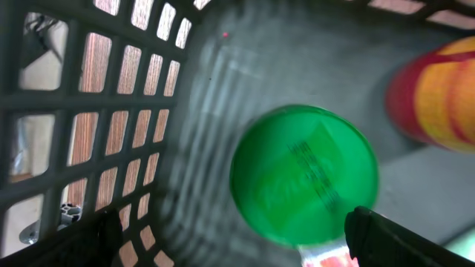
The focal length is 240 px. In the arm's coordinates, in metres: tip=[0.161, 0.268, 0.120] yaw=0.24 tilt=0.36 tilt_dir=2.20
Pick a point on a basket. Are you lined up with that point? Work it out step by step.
Basket: at (314, 53)
Spot straight below the gripper: (240, 204)
Gap right in the picture: about 0.043 m
Gap up in the picture: about 0.083 m
Picture right, in the arm's axes = (cos(yaw), sin(yaw)) = (cos(0.24), sin(0.24)) = (0.971, 0.238)
Picture up, in the arm's axes = (-sin(yaw), cos(yaw)) = (-0.238, 0.971)
Move = gap right * picture right + gap up * picture up = 0.043 * (0.971, 0.238) + 0.083 * (-0.238, 0.971) = (0.022, 0.091) m
Target = tip + move = (0.161, 0.268) + (0.022, 0.091) = (0.183, 0.359) m
Distance to move = sqrt(0.022^2 + 0.091^2) = 0.094 m
Lined up (within 0.02 m)? 0.094 >= 0.02, so no
